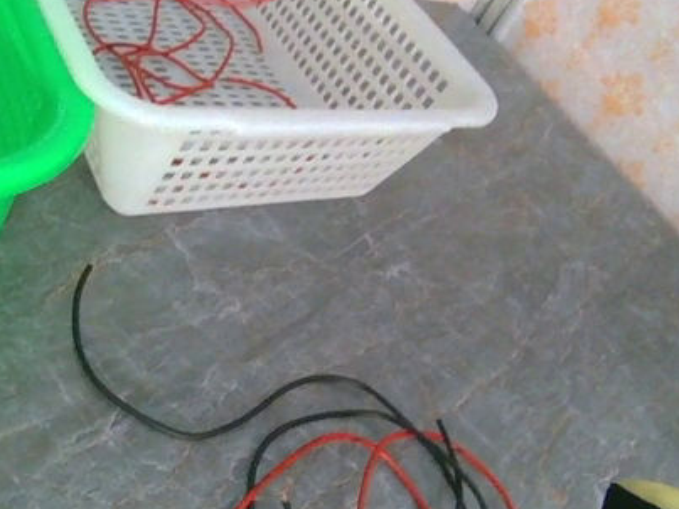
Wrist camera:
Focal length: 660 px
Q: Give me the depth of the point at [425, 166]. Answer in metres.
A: About 0.550 metres.
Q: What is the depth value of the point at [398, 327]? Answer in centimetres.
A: That's 41.1 centimetres.
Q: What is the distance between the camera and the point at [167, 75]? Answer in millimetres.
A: 468 millimetres from the camera.
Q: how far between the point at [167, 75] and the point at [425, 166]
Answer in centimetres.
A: 21.6 centimetres or so.
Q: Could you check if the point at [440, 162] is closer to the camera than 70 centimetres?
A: Yep
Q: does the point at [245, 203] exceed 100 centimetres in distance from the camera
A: Nope
